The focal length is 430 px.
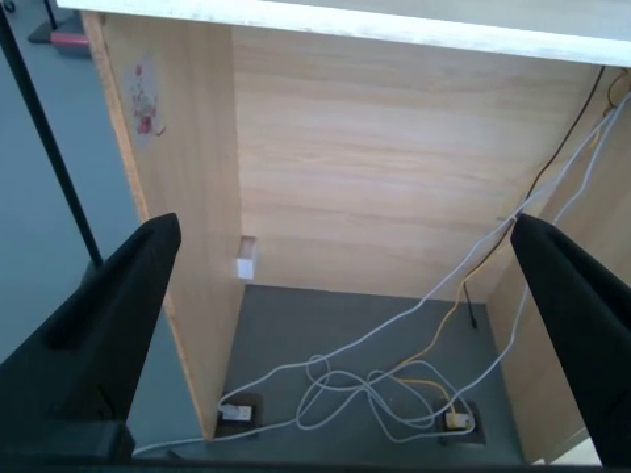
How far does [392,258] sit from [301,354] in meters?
0.346

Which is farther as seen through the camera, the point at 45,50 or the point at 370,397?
the point at 45,50

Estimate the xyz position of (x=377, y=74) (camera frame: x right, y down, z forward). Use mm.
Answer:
(117, -303, 819)

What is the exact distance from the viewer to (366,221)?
3.540 ft

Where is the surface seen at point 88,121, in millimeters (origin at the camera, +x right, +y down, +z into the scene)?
(-821, -417, 1593)

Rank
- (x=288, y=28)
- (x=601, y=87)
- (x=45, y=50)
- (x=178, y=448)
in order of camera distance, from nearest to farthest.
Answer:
1. (x=288, y=28)
2. (x=601, y=87)
3. (x=178, y=448)
4. (x=45, y=50)

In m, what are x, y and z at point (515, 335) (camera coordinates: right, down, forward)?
(0.506, 0.251, 1.096)

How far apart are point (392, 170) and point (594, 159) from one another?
39.6 cm

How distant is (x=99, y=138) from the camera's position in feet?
5.063

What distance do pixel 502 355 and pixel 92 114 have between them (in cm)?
159.1

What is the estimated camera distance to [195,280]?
68.3 cm

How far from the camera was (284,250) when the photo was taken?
1.158 metres

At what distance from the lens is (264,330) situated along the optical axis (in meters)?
1.158

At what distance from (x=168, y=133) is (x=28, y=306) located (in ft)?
2.981

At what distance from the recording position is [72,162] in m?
1.473

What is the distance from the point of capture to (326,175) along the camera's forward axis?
98.4cm

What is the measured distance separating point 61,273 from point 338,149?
0.842 metres

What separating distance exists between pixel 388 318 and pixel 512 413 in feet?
1.247

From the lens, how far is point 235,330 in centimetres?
114.6

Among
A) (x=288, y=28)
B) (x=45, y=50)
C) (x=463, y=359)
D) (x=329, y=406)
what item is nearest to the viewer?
(x=288, y=28)

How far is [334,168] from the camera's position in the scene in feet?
3.189

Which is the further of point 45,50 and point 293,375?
point 45,50

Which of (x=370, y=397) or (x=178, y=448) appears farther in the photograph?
(x=370, y=397)
